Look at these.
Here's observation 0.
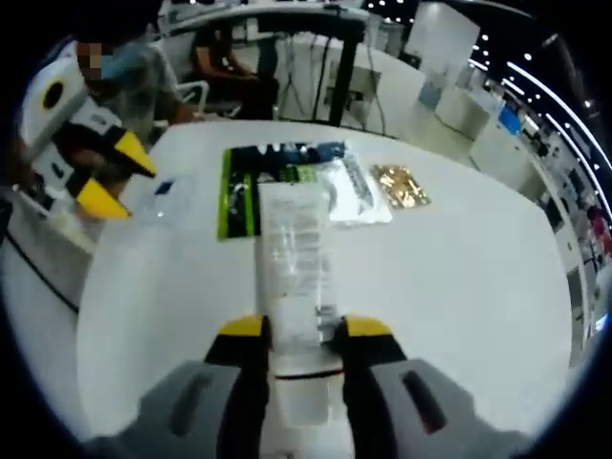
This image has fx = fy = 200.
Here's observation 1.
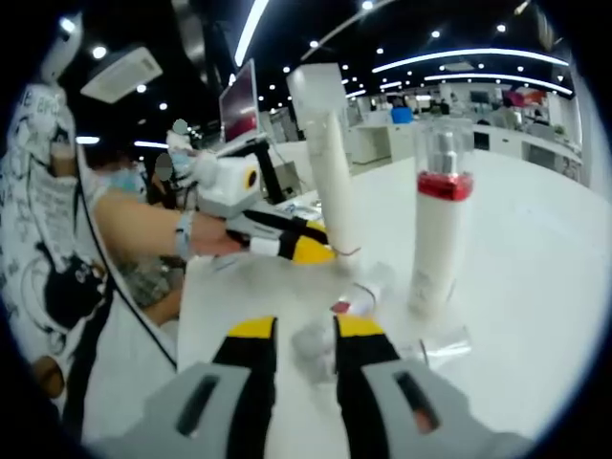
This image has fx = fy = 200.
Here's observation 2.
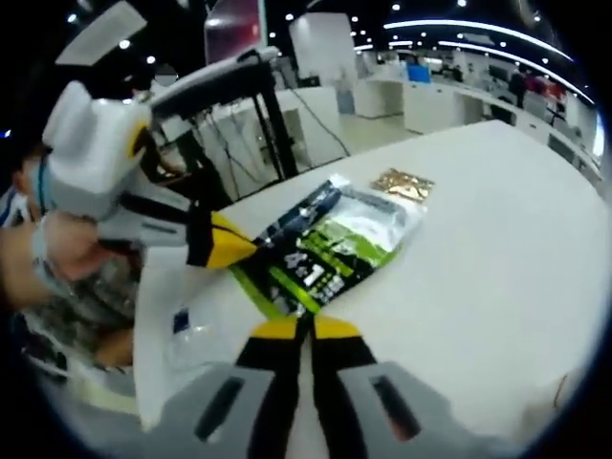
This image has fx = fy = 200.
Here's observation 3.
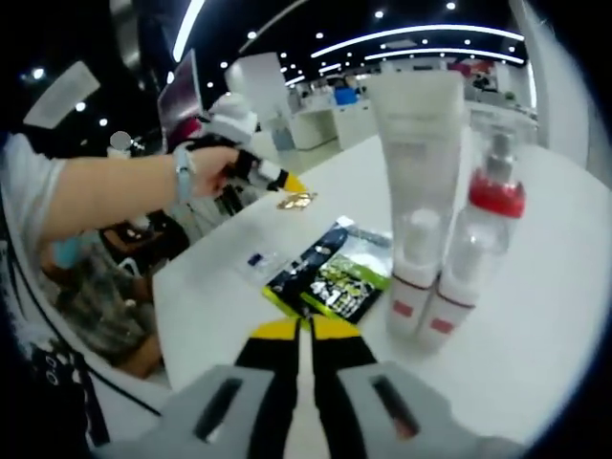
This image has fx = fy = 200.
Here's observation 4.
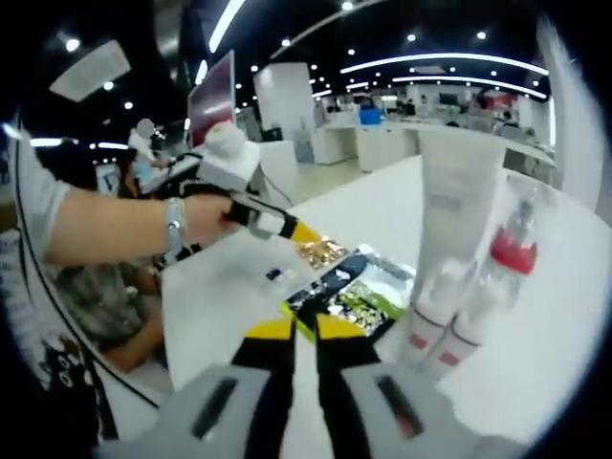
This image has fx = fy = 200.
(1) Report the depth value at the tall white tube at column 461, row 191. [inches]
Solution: 3.7 inches from the camera.
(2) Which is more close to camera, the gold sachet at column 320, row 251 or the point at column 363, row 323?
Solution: Looks like the point at column 363, row 323.
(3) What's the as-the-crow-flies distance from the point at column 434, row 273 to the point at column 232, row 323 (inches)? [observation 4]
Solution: Looks like 9.0 inches.
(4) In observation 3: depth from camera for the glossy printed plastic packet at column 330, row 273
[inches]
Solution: 8.8 inches from the camera.
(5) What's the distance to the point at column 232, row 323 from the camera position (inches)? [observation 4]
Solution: Estimated at 8.7 inches.
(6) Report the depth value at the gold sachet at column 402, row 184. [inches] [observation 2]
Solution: I'd estimate 8.3 inches.
